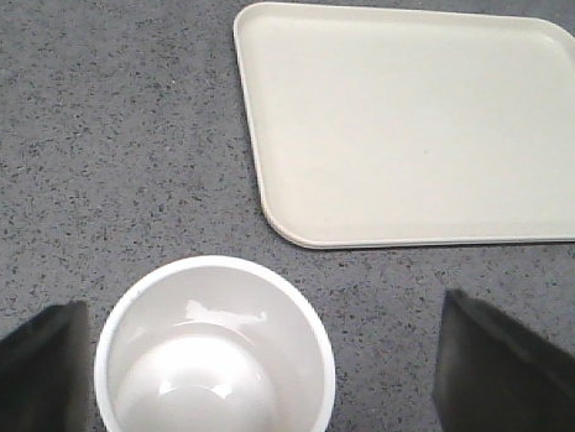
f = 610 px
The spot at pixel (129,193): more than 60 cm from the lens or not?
Nope.
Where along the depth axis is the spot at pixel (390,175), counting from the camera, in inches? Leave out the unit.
16.6
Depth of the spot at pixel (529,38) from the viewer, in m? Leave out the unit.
0.536
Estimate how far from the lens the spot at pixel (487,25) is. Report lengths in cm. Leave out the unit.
53.1
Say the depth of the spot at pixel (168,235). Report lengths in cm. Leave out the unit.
36.1
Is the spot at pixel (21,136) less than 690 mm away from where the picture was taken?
Yep.
